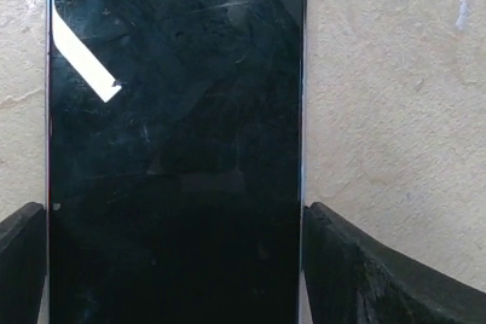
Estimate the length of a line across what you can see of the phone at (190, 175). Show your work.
True span ≈ 7.1 cm
Endpoints: (47, 174), (301, 177)
Span in the image = sqrt((301 - 47)^2 + (177 - 174)^2) = 254 px
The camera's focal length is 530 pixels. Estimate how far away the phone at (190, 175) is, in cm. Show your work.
Depth = focal length * true span / span in the image = 530 * 7.1 / 254 = 14.8 cm
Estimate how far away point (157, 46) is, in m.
0.14
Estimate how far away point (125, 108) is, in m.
0.14
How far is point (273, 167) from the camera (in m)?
0.15
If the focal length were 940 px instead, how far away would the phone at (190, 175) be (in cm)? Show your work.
Depth = focal length * true span / span in the image = 940 * 7.1 / 254 = 26.3 cm
